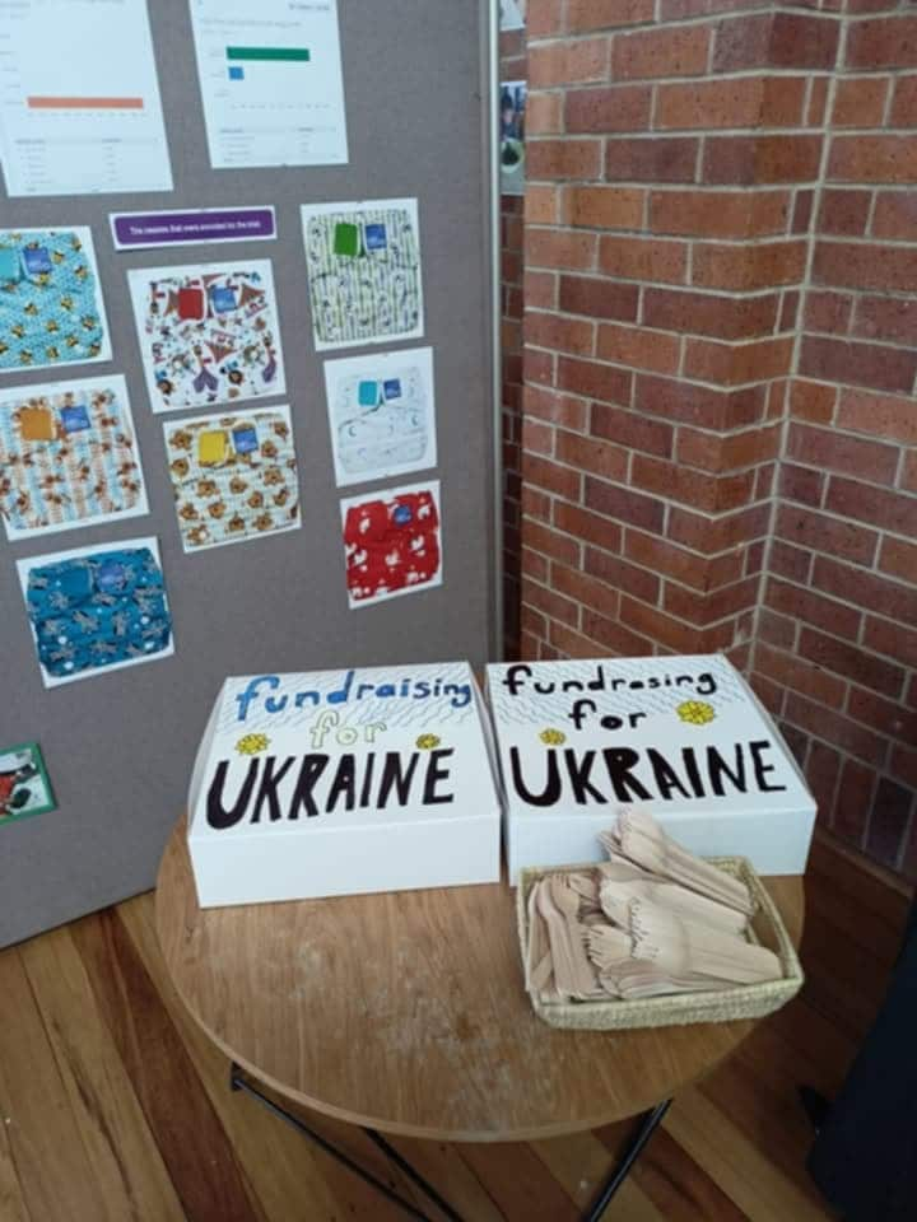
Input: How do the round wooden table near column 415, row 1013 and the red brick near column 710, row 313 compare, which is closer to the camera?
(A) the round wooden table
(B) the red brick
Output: (A) the round wooden table
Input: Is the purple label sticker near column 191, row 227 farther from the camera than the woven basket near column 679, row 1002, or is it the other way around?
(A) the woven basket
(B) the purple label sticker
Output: (B) the purple label sticker
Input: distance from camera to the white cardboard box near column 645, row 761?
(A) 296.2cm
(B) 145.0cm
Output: (B) 145.0cm
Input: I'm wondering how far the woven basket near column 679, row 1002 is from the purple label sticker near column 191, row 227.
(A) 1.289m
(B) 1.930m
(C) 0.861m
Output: (A) 1.289m
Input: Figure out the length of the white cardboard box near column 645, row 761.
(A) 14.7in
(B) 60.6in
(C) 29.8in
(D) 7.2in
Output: (A) 14.7in
